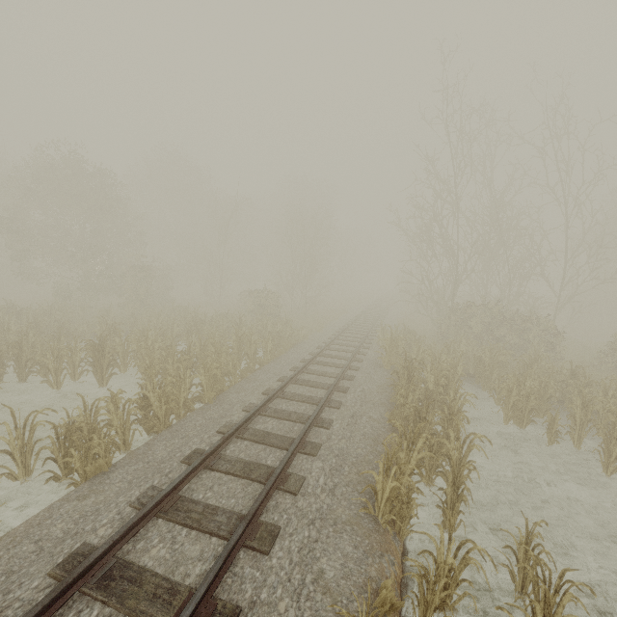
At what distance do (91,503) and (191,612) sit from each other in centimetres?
306

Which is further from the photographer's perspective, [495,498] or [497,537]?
[495,498]

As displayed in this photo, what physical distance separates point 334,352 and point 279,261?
27643mm

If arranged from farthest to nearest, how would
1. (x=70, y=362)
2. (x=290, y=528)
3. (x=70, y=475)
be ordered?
1. (x=70, y=362)
2. (x=70, y=475)
3. (x=290, y=528)

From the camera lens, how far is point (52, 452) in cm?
637

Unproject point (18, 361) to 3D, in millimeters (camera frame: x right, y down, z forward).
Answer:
(-10278, 1864, 10945)

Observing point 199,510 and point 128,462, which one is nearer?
point 199,510

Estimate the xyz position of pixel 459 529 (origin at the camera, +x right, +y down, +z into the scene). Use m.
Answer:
(3.01, 4.41, 6.14)

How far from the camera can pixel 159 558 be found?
423 cm

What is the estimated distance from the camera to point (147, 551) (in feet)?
14.2

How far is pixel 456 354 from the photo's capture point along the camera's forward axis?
13.5 m

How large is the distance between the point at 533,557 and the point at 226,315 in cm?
1690

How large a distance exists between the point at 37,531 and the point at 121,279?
69.7 ft

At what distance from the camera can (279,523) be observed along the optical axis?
193 inches

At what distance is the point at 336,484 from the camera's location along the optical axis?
6094 mm

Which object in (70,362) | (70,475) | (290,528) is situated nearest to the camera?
(290,528)

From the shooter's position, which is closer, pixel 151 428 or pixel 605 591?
pixel 605 591

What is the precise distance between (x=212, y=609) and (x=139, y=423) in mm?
6375

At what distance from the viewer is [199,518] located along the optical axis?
4.87 metres
